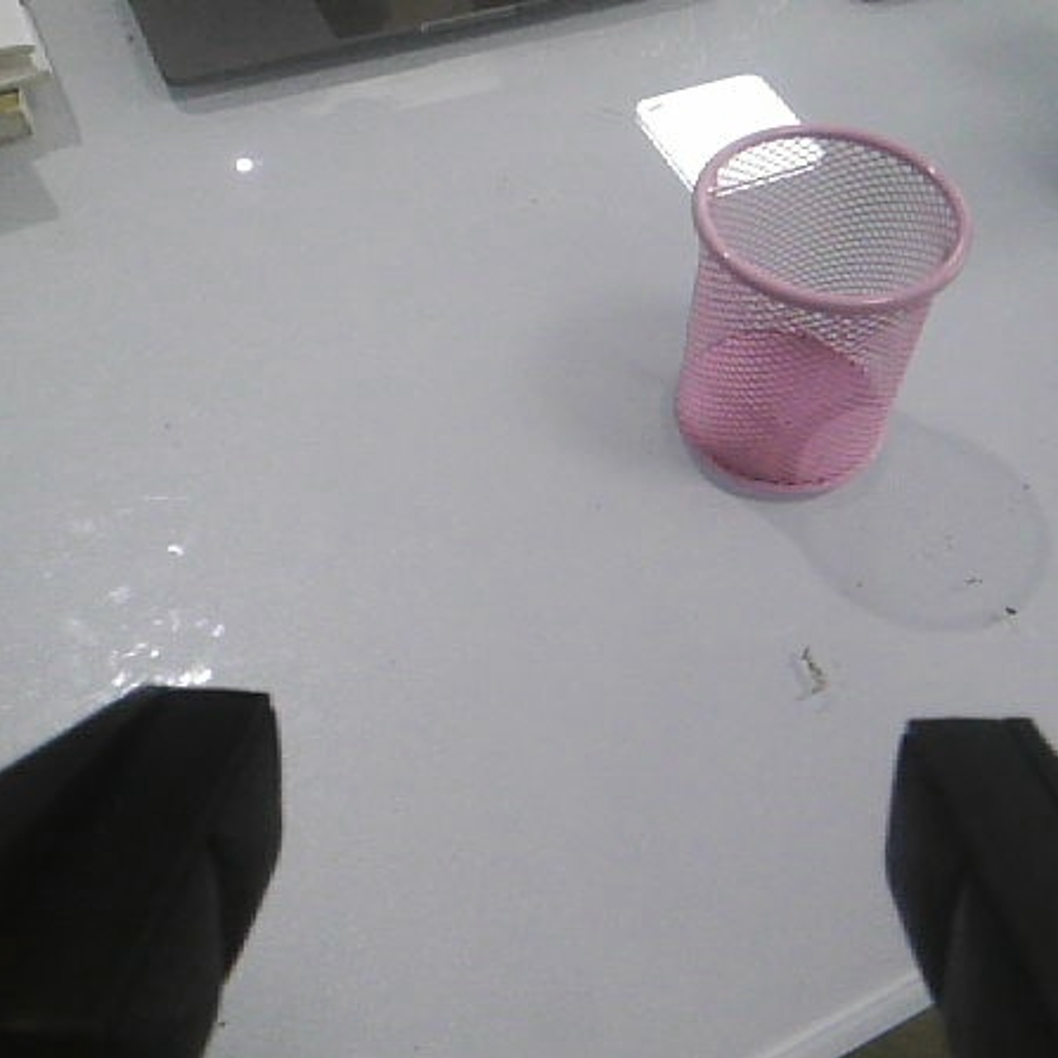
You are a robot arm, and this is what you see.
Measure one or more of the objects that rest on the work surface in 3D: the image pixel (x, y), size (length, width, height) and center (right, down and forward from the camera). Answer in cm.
1. pink mesh pen holder: [824, 252]; [8.6, 8.2, 10.1]; [9.7, -7.3, 40.8] cm

